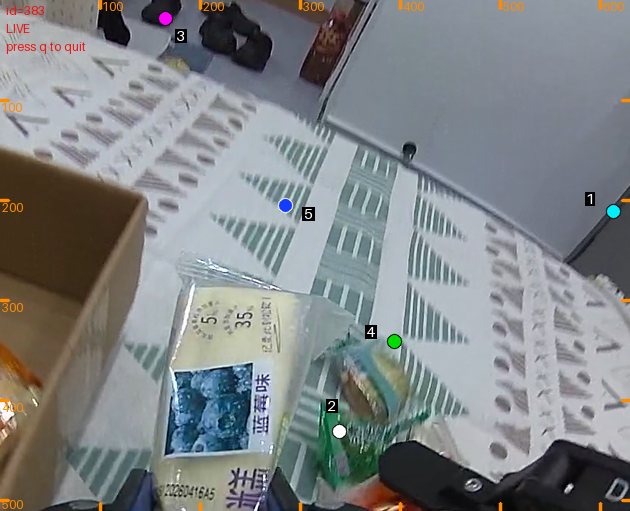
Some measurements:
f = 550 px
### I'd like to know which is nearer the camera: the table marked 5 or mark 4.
mark 4

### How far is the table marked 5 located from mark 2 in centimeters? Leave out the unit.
25.3

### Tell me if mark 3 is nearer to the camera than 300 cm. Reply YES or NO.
YES.

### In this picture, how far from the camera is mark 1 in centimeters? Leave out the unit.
157.9

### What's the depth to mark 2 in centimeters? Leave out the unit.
30.9

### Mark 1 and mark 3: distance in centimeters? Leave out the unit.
167.5

